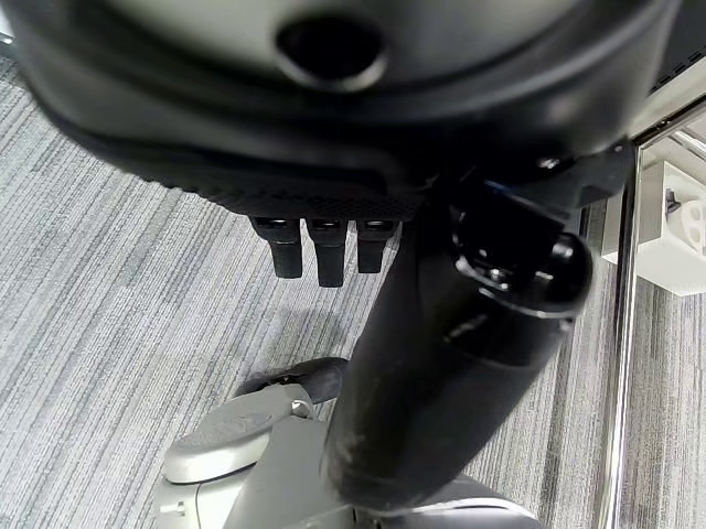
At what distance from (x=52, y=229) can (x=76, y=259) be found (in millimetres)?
63

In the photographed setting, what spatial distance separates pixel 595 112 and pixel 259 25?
0.053 m

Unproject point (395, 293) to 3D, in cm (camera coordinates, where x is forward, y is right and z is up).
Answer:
(7.4, 0.6, -0.4)

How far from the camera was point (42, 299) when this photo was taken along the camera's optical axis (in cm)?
50.9

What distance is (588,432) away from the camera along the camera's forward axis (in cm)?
72.7

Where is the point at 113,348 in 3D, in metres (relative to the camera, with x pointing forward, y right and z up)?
(0.521, -0.396, -0.110)

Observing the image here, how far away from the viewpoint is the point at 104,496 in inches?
19.14

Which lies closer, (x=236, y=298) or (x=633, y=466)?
(x=236, y=298)

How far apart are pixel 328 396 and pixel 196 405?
20.9 cm

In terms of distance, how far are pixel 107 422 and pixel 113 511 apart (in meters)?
0.127

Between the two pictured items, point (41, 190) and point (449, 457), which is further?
point (41, 190)

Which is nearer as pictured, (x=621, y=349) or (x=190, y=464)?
(x=190, y=464)

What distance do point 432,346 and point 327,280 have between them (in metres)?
0.110

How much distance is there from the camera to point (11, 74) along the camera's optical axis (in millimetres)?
553

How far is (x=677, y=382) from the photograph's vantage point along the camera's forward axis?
846 mm

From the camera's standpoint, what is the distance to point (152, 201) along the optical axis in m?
0.577

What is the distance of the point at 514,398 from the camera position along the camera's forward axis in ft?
0.239

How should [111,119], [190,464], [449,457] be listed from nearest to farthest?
[111,119], [449,457], [190,464]

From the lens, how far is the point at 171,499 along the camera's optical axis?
0.231m

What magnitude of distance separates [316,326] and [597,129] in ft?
1.891

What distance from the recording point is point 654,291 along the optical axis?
889 millimetres

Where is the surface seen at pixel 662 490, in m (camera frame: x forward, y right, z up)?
(0.762, 0.675, -0.490)

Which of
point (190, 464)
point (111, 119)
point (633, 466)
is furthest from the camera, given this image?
point (633, 466)
